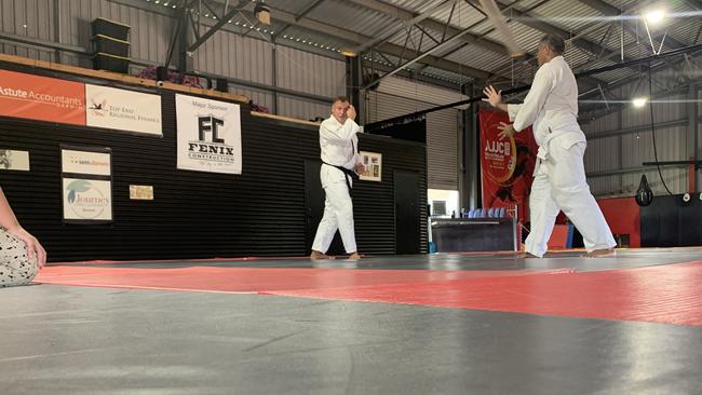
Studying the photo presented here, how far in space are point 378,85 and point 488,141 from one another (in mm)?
5024

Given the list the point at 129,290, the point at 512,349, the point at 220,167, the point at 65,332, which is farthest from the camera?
the point at 220,167

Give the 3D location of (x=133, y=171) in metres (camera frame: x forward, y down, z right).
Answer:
(7.01, -0.33, -2.69)

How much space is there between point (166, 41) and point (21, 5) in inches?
95.0

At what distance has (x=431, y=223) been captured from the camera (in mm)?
12797

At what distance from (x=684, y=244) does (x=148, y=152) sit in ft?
46.9

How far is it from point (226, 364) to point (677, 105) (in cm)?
1976

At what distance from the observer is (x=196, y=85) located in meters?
8.31

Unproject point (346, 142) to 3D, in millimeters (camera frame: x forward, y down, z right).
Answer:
(5699, -549, -49)

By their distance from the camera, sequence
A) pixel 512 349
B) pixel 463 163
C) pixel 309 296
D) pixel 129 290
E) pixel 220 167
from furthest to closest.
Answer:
pixel 463 163 > pixel 220 167 > pixel 129 290 > pixel 309 296 > pixel 512 349

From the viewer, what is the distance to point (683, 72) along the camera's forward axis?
665 inches

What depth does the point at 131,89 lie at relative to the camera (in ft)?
22.7

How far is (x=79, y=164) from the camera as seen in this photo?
21.5ft

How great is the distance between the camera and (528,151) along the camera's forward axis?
18.5 meters

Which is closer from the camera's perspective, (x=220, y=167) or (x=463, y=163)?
(x=220, y=167)

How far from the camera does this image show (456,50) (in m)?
14.4

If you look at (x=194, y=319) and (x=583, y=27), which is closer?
(x=194, y=319)

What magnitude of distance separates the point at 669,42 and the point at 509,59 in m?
4.24

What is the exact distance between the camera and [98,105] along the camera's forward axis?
6.70 meters

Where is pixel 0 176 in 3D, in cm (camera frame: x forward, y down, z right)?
(603, -22, -373)

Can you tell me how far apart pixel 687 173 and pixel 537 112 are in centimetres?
1583

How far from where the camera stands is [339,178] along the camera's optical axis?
562 centimetres
